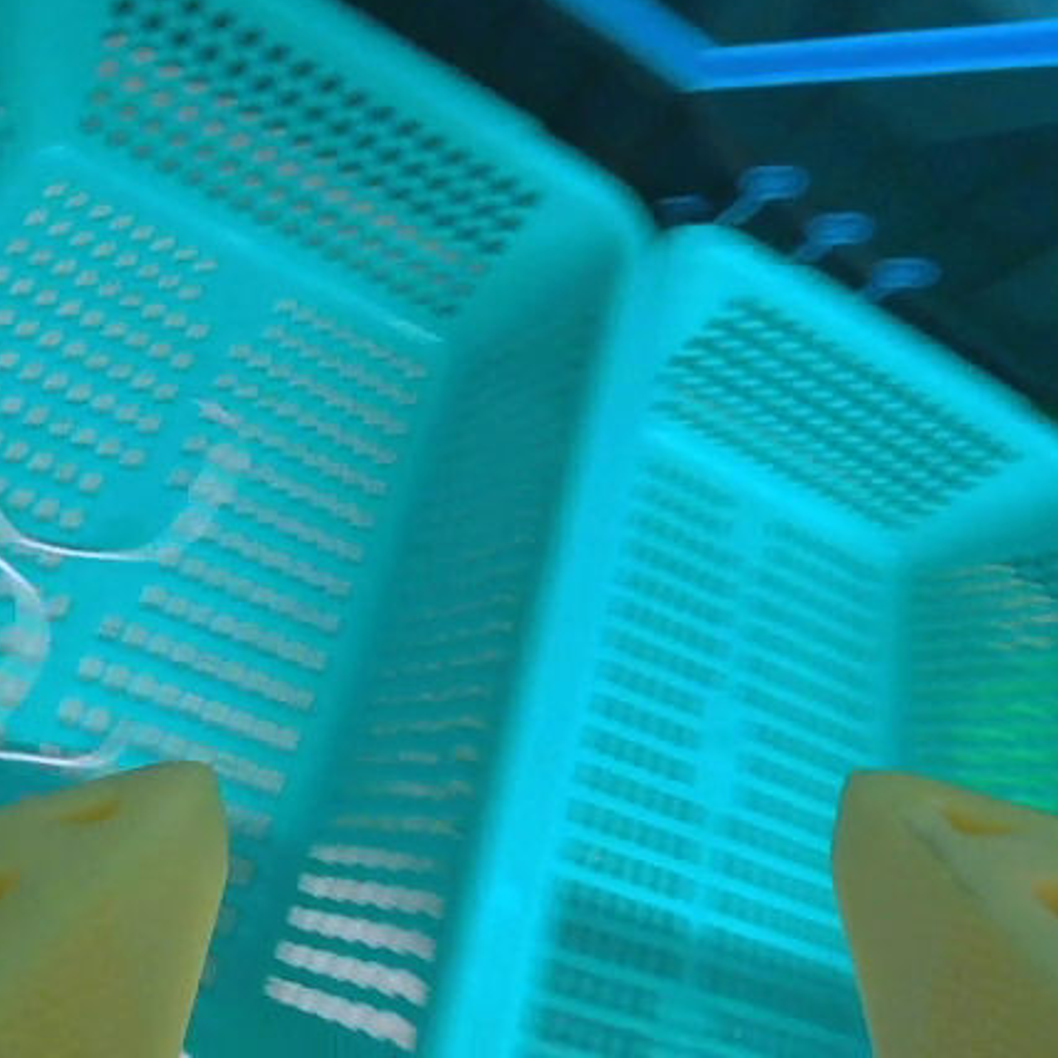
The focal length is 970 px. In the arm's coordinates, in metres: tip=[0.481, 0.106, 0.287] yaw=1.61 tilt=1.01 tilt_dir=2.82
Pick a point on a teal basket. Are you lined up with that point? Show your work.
Teal basket: pixel (214, 395)
Where the gripper would land if lowered straight down: (123, 882)
Gap right in the picture ≈ 0.003 m
Gap up in the picture ≈ 0.176 m
Picture right, in the arm's axes = (cos(yaw), sin(yaw)) = (cos(1.61), sin(1.61)) = (-0.039, 0.999)
Picture up, in the arm's axes = (-sin(yaw), cos(yaw)) = (-0.999, -0.039)
Move = gap right × picture right + gap up × picture up = 0.003 × (-0.039, 0.999) + 0.176 × (-0.999, -0.039) = (-0.176, -0.004) m
Goal = tip + move = (0.481, 0.106) + (-0.176, -0.004) = (0.305, 0.102) m
Length of the move = √((-0.176)² + (-0.004)²) = 0.176 m
Lined up (within 0.02 m)? 0.176 ≥ 0.02, so no
